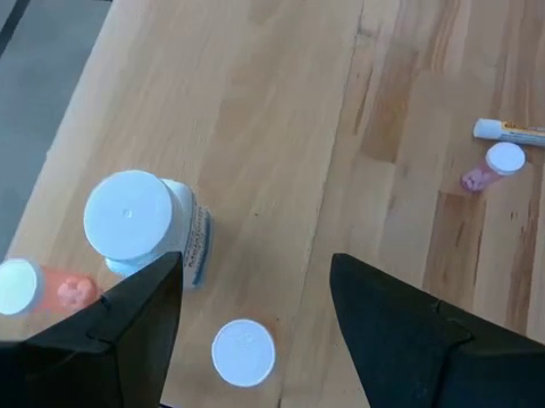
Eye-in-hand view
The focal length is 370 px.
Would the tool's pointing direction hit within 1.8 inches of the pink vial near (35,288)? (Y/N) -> N
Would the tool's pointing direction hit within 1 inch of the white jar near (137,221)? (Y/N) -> N
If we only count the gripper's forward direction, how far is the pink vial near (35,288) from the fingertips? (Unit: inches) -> 2.0 inches
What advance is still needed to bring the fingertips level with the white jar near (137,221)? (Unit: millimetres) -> 42 millimetres
